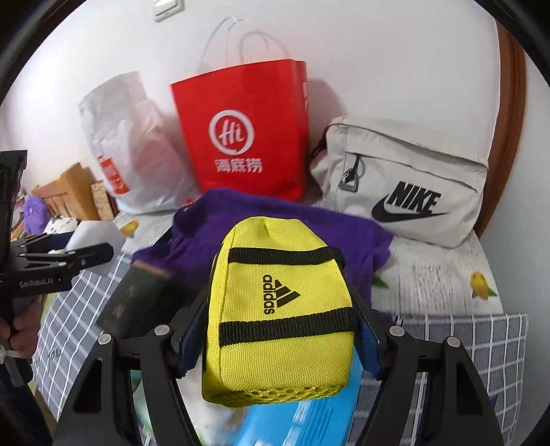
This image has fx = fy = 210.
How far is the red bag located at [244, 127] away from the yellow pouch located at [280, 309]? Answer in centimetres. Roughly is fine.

31 cm.

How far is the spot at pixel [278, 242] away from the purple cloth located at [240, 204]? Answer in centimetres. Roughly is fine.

29 cm.

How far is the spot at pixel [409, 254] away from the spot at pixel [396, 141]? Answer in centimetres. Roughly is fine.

19 cm.

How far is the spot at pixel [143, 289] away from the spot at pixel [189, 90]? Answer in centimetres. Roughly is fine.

33 cm.

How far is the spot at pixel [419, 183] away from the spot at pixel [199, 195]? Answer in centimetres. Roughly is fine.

45 cm.

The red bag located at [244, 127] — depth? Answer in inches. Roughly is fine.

12 in.

